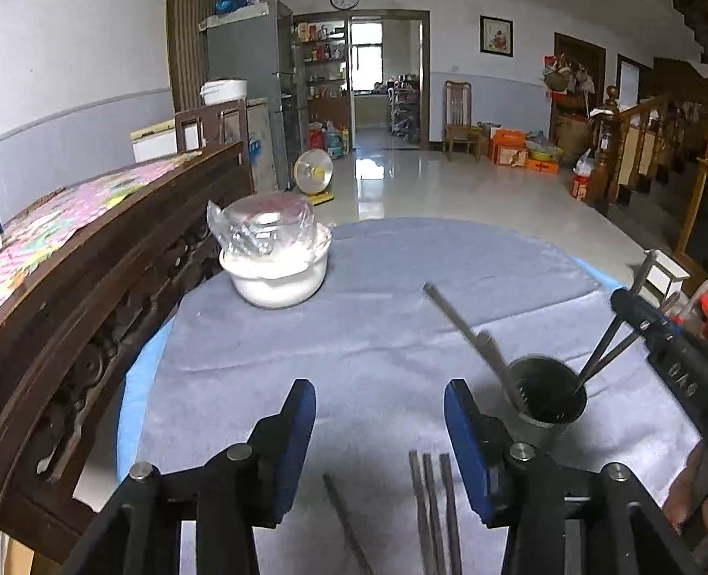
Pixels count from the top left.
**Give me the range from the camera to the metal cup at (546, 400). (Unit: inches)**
I'd say 10.9 in.

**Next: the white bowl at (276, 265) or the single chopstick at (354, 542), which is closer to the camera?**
The single chopstick, by the look of it.

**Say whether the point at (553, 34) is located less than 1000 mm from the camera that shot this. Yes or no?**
No.

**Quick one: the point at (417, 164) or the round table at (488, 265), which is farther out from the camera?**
The point at (417, 164) is further.

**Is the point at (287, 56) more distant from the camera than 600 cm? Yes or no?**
No.

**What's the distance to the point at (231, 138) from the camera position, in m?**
Roughly 1.457 m from the viewpoint.

